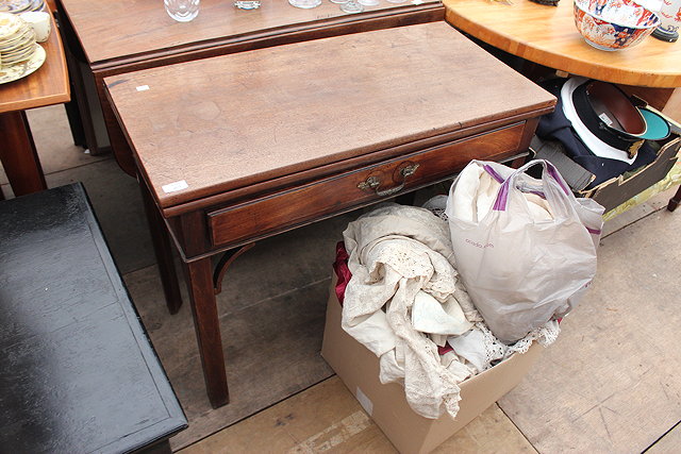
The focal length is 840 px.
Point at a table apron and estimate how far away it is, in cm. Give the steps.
Location: (355, 186)
Endpoints: (209, 234), (521, 135)
Size in pixels = sqrt((521 - 209)^2 + (234 - 135)^2) = 327 px
Physical size ≈ 72.4 cm
Distance = focal length * physical size / size in pixels = 840 * 72.4 / 327 = 186.0 cm
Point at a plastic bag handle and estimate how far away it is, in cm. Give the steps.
Location: (518, 171)
Endpoints: (499, 188), (559, 172)
Size in pixels = sqrt((559 - 499)^2 + (188 - 172)^2) = 62 px
Physical size ≈ 13.5 cm
Distance = focal length * physical size / size in pixels = 840 * 13.5 / 62 = 182.9 cm
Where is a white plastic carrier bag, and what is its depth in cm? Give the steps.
Location: (521, 245)
Endpoints: (498, 164), (543, 323)
Size in pixels = sqrt((543 - 498)^2 + (323 - 164)^2) = 165 px
Physical size ≈ 36.3 cm
Distance = focal length * physical size / size in pixels = 840 * 36.3 / 165 = 184.8 cm
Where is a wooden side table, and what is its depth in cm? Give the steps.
Location: (309, 143)
Endpoints: (146, 197), (516, 72)
Size in pixels = sqrt((516 - 146)^2 + (197 - 72)^2) = 391 px
Physical size ≈ 86.9 cm
Distance = focal length * physical size / size in pixels = 840 * 86.9 / 391 = 186.7 cm
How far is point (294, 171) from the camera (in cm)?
172.9
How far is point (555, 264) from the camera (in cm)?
180.3
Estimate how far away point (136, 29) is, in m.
2.053
